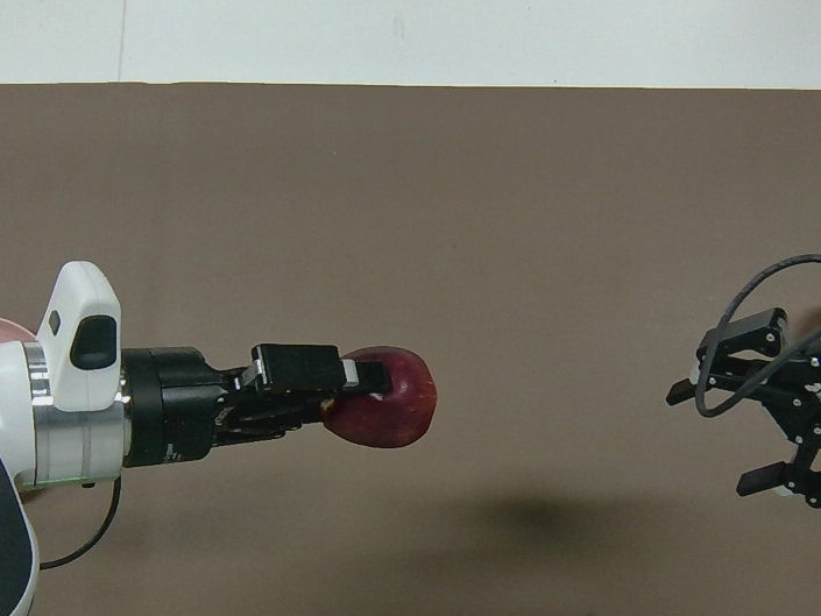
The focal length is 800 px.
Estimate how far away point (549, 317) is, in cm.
89.3
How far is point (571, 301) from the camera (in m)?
0.899
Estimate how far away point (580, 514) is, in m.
0.864
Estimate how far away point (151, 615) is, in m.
0.845
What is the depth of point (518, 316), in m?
0.892
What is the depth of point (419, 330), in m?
0.890
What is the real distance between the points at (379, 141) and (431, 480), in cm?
39.6
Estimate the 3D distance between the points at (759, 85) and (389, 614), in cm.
73.9
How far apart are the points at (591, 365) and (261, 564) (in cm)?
41.9
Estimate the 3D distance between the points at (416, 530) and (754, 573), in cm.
36.6
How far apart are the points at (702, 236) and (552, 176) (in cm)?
18.5
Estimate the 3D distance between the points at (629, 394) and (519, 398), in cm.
12.2
